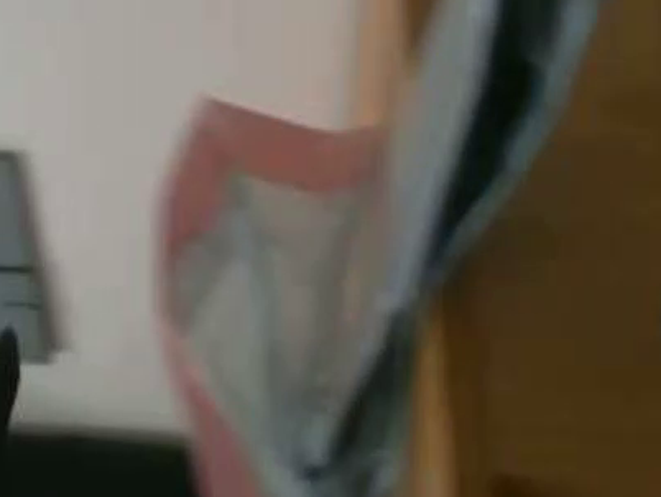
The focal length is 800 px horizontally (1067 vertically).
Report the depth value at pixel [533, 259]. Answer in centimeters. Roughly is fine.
25 cm

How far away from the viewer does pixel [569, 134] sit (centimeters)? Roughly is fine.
28 cm

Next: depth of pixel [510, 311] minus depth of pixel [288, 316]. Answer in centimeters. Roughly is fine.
-7 cm

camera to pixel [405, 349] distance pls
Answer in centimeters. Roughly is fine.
24 cm

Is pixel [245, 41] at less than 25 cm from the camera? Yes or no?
no

